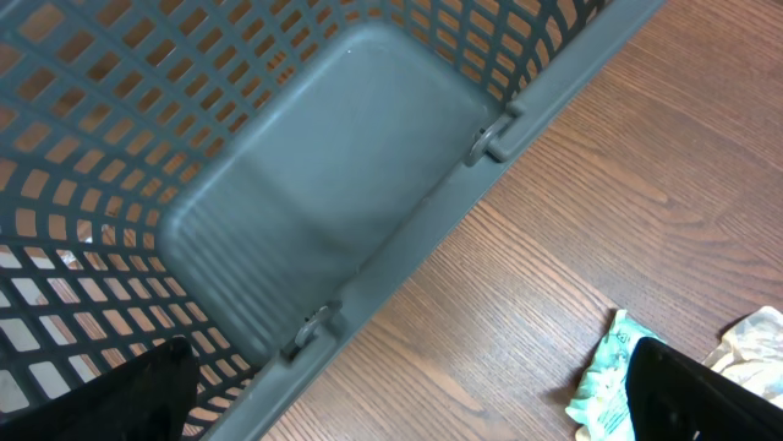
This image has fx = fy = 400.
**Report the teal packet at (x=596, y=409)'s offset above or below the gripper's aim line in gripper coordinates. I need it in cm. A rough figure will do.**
down: 24

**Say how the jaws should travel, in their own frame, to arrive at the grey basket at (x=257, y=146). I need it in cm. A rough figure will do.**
left: 16 / down: 5 / forward: 37

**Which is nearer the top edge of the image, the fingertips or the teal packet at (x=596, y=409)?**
the fingertips

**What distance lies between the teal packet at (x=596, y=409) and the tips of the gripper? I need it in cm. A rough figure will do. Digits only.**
35

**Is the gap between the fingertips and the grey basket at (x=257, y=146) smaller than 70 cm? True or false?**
true

